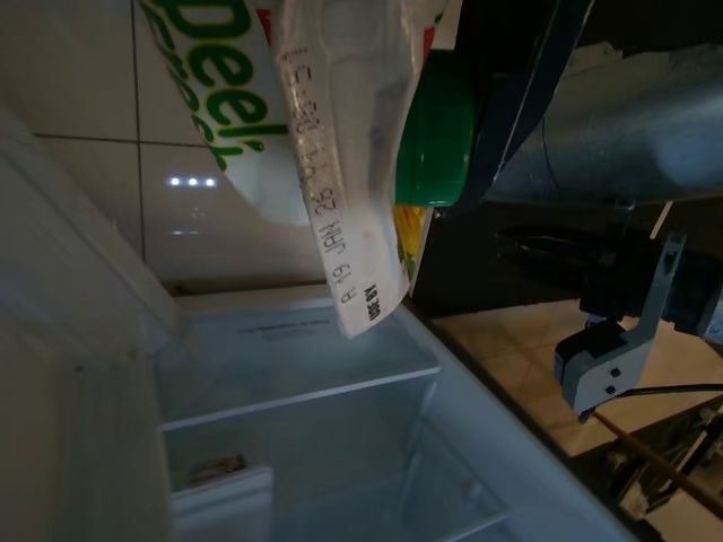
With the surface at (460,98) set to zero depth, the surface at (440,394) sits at fifty-nine centimetres.
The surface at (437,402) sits sixty-seven centimetres from the camera.
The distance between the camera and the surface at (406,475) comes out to sixty-six centimetres.
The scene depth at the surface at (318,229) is seven centimetres.
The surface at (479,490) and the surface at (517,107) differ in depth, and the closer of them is the surface at (517,107).
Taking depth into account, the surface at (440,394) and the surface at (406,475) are thirteen centimetres apart.
